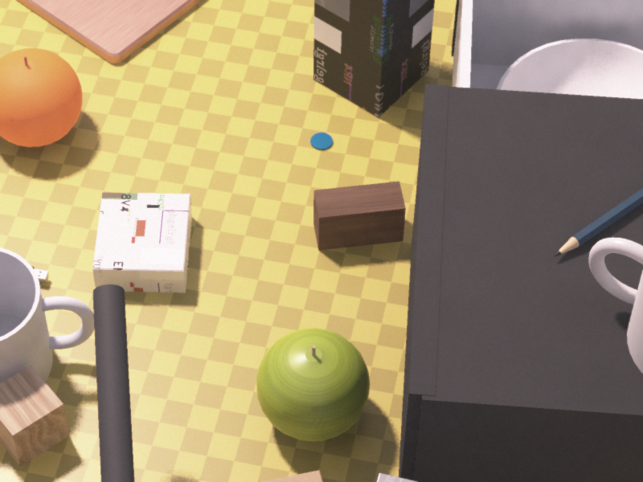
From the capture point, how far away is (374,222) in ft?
4.525

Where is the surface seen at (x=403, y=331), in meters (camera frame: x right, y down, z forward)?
(0.064, 0.070, 1.348)

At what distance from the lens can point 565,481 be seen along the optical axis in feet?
3.780

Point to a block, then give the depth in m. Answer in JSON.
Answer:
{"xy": [358, 215], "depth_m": 1.369}

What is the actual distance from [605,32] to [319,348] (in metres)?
0.411

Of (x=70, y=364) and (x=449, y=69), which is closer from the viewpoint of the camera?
(x=70, y=364)

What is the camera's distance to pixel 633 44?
146.9cm

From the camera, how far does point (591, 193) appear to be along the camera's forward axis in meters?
1.195

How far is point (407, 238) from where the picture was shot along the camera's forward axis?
1.406m

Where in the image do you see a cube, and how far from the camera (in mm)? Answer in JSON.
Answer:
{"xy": [30, 416], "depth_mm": 1245}

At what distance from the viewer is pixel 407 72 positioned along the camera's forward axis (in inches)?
58.54

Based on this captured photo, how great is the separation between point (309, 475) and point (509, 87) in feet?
1.326

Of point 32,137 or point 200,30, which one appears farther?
point 200,30

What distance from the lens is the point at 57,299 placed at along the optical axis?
126.9 cm

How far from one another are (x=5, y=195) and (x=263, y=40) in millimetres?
277

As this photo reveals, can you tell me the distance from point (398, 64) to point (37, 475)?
18.30 inches

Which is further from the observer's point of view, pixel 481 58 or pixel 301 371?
pixel 481 58

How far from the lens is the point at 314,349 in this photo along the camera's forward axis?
123.4 centimetres

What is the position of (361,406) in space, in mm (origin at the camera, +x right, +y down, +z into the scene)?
(29, 120, 1252)
